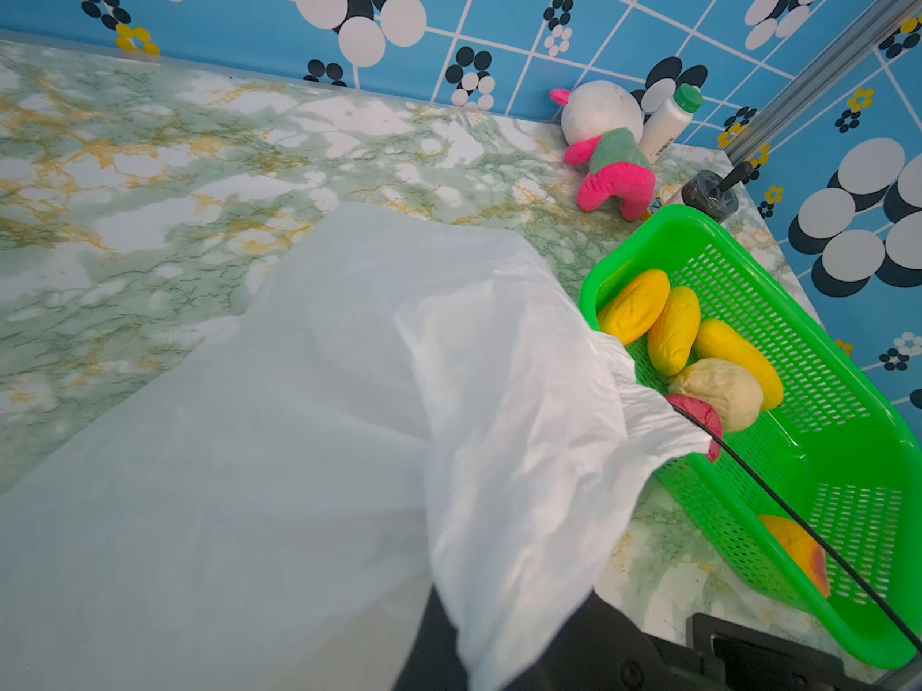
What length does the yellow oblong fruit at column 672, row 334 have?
about 10.7 centimeters
